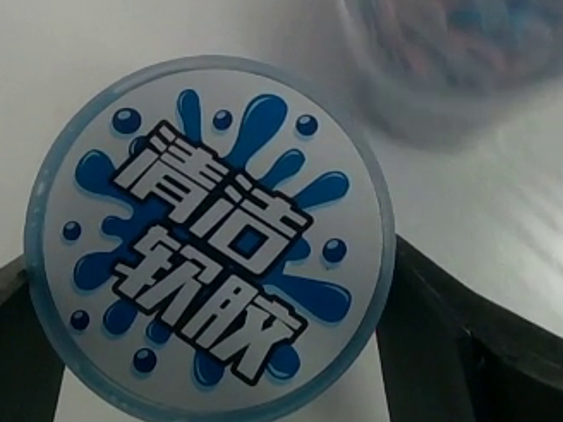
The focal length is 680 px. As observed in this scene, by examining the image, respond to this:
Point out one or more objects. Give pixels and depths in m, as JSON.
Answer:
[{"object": "blue-white round tub", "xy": [211, 241], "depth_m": 0.111}]

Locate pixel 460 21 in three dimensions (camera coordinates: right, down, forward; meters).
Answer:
(0.036, -0.038, 0.134)

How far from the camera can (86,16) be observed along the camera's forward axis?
19.1 centimetres

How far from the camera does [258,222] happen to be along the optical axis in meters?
0.111

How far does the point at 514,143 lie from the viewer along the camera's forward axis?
0.576 ft

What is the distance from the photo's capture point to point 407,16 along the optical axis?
136mm

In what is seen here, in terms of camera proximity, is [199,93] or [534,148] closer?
[199,93]

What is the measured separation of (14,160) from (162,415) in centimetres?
10.8

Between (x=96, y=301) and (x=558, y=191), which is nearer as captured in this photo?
(x=96, y=301)

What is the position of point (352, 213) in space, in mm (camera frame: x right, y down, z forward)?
(11, 0, 110)

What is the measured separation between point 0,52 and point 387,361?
0.460 ft

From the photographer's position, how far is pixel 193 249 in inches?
4.37

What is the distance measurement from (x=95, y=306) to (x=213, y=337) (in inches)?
0.80

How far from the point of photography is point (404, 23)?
0.445 ft

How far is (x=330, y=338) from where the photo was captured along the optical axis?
0.360 ft

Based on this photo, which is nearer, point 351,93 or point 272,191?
point 272,191

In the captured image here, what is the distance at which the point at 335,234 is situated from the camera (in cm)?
11.0
